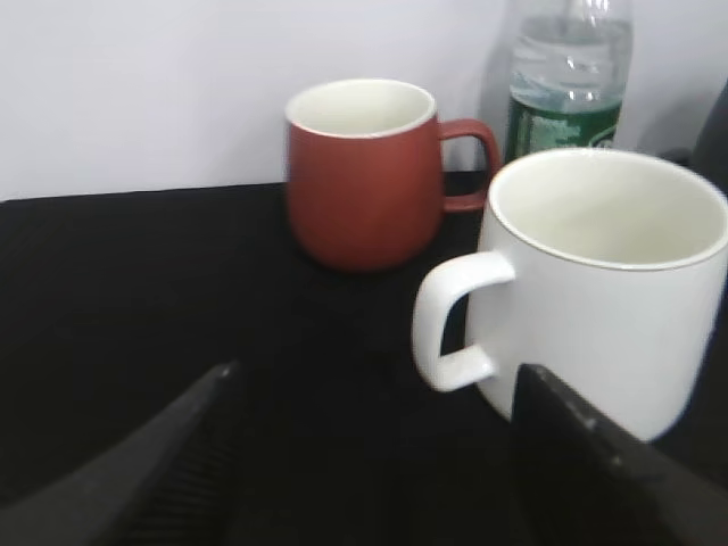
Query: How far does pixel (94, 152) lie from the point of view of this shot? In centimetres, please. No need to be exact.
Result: Approx. 38 centimetres.
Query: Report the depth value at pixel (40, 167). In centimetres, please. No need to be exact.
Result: Approx. 38 centimetres.
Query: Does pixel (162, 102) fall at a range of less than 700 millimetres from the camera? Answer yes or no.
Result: Yes.
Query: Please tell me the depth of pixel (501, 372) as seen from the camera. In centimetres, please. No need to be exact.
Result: Approx. 22 centimetres.
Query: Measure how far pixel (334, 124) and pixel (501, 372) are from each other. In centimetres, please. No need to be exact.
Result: Approx. 17 centimetres.
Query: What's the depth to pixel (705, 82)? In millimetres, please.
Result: Approx. 365 millimetres.
